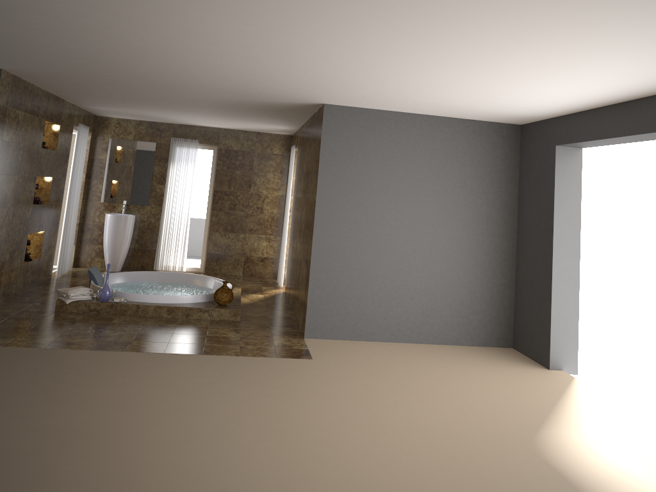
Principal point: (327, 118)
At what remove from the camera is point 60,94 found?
7.18 metres

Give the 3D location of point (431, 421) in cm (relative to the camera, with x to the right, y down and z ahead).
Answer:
(73, 212, 388)

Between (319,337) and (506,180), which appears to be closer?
(319,337)

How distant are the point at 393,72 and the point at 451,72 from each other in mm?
449

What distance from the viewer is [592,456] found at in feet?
11.6

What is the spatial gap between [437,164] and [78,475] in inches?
175

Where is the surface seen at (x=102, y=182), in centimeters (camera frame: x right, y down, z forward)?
(-379, 107, 929)

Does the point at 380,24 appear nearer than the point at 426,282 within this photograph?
Yes

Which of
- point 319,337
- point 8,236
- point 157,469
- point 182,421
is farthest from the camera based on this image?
point 8,236

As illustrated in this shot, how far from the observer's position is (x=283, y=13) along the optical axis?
124 inches

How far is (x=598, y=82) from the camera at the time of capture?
13.5 ft

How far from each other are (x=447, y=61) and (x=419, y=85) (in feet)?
2.88

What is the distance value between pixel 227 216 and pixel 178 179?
1.06m

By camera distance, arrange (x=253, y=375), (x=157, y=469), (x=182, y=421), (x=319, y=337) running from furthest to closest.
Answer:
(x=319, y=337), (x=253, y=375), (x=182, y=421), (x=157, y=469)

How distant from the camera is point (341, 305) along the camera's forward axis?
5895mm

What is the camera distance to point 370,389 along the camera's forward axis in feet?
14.5

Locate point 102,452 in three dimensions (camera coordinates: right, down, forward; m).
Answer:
(-1.25, 1.84, 3.05)

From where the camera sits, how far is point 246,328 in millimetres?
5980

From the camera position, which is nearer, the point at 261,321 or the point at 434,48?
the point at 434,48

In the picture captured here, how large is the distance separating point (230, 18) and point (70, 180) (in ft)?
22.7

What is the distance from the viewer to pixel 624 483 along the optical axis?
126 inches

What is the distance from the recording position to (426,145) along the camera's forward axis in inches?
246

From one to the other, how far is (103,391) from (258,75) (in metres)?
2.70
